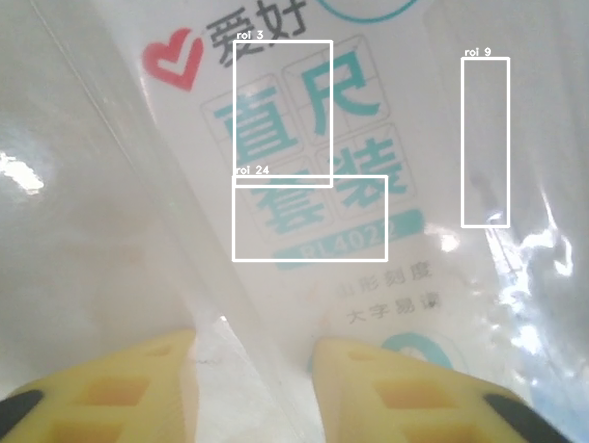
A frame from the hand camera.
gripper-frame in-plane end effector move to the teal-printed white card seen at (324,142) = 1.3 cm to the right, then 4.7 cm up
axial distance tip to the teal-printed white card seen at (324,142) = 0.6 cm
